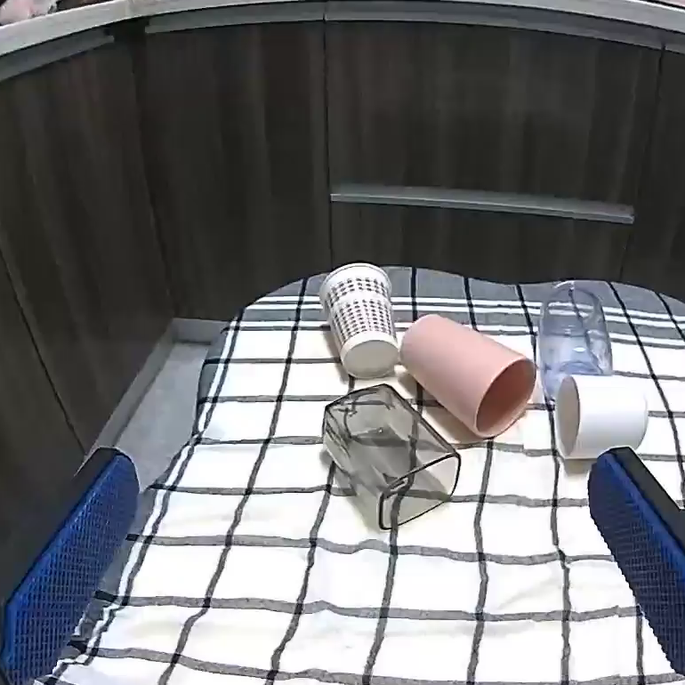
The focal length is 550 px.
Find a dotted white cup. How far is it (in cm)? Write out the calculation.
Position in the image: (359, 318)
Endpoints: (329, 327), (393, 317)
Apparent size = √((393 - 329)² + (327 - 317)²) = 65 px
Actual size ≈ 6.1 cm
Depth = focal length · actual size / apparent size = 550 · 6.1 / 65 = 51.6 cm
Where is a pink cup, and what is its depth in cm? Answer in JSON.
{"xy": [466, 374], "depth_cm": 42.8}
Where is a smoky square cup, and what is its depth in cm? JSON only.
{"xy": [392, 458], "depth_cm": 38.3}
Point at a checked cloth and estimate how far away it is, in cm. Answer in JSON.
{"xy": [369, 630], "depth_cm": 30.1}
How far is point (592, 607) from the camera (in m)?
0.304
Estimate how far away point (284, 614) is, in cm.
31.0
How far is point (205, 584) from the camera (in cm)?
32.6
